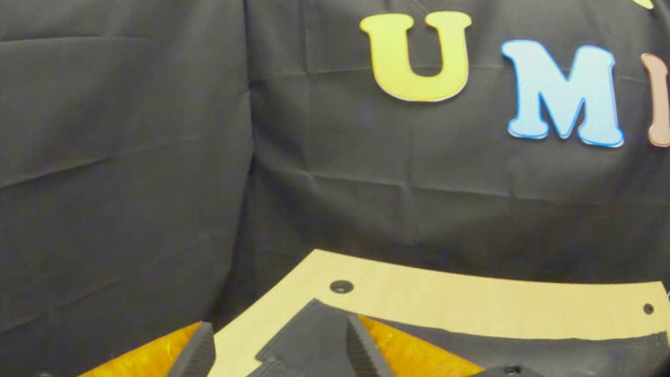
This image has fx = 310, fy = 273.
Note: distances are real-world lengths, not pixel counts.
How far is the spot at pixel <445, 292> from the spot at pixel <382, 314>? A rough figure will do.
7 in

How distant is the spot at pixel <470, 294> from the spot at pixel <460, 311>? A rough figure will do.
3 in

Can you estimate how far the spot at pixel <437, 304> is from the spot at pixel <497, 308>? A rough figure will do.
6 in

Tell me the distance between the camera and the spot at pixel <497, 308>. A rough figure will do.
23 in

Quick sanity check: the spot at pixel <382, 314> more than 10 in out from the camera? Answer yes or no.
yes

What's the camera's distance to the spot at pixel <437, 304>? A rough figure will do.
24 in

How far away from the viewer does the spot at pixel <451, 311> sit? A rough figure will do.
23 in

